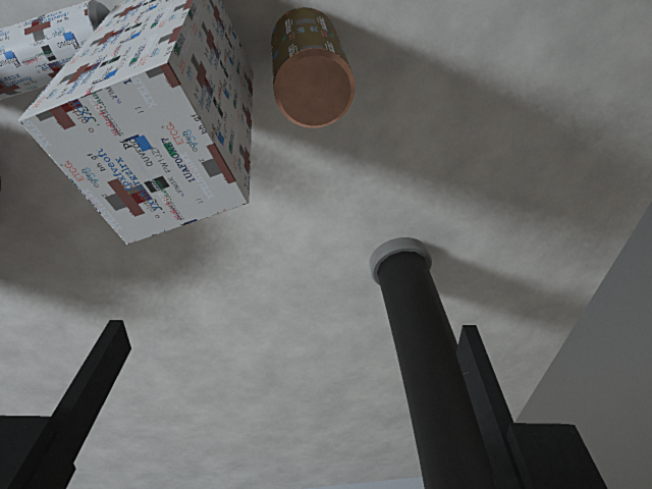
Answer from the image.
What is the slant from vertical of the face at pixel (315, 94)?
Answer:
90°
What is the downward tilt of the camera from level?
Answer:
48°
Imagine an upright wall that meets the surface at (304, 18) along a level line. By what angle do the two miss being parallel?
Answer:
0°
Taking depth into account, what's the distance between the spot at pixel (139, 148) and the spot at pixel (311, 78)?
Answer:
15.3 cm
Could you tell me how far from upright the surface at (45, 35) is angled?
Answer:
53°
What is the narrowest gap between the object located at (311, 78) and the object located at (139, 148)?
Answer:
2.6 cm
